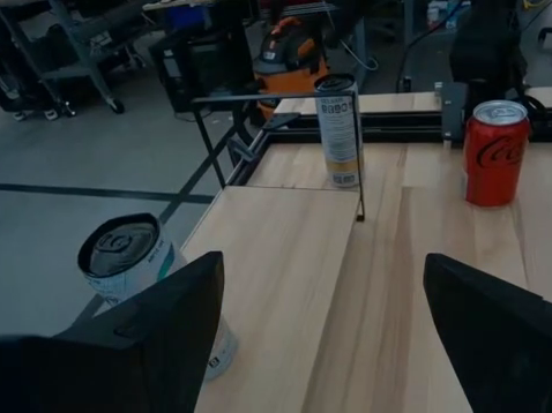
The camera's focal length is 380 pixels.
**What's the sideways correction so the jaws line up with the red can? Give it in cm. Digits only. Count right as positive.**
+20.4

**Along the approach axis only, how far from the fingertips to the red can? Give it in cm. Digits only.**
31.3

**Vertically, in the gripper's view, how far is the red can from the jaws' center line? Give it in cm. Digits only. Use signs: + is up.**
+0.3

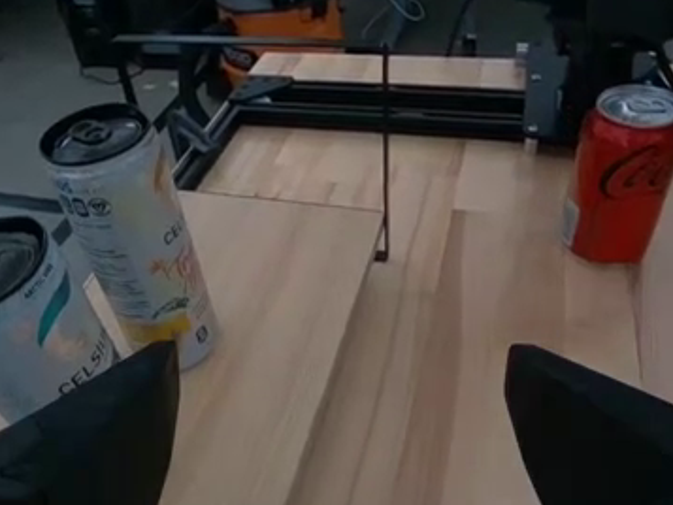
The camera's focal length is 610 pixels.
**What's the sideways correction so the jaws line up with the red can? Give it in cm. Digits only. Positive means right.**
+20.2

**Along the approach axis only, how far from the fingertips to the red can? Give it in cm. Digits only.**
30.5

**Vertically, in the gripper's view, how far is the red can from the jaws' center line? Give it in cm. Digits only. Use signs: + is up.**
+0.6

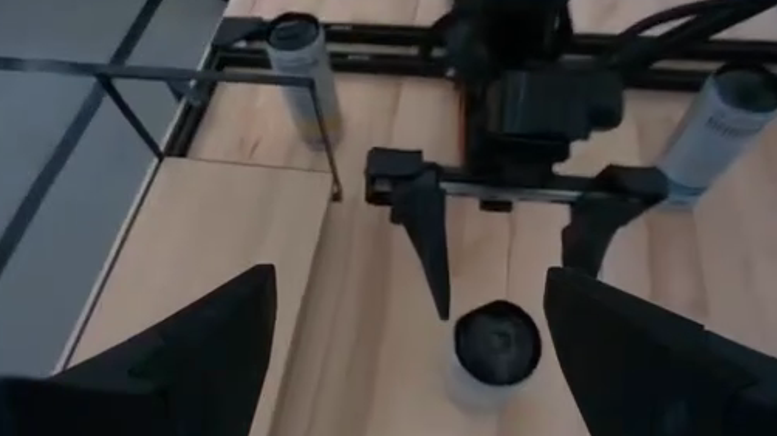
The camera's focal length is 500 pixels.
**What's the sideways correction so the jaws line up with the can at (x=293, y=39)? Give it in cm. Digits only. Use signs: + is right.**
-9.2

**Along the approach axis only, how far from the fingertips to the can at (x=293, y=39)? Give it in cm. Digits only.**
40.1

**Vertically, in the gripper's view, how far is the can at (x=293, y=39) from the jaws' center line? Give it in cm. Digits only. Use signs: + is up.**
+4.4

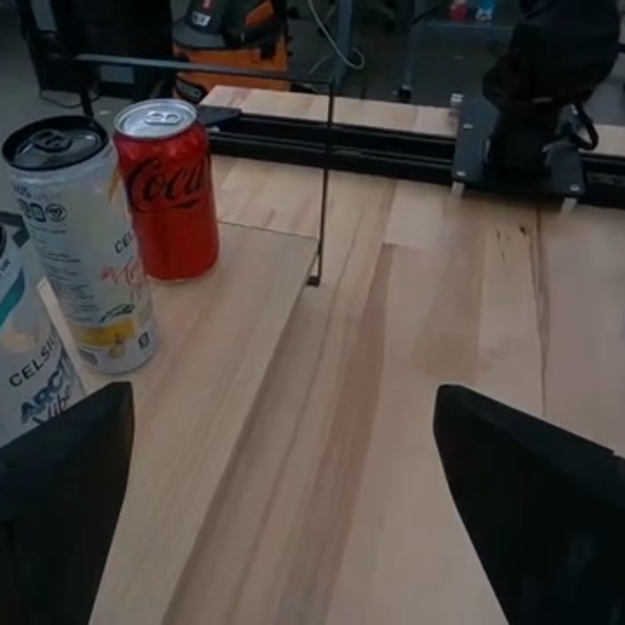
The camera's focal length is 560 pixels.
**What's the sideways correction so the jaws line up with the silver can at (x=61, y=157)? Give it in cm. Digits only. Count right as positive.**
-10.2

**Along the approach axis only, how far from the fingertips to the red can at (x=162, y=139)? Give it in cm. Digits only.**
27.4

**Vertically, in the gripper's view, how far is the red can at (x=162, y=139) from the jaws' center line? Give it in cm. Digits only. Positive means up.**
+4.0

